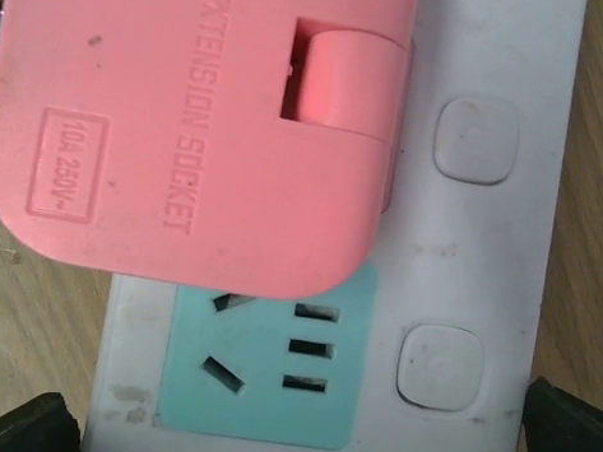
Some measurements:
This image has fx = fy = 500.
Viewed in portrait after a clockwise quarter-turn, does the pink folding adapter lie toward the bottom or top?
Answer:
Top.
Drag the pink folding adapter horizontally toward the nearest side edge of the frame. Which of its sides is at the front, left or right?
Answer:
Left.
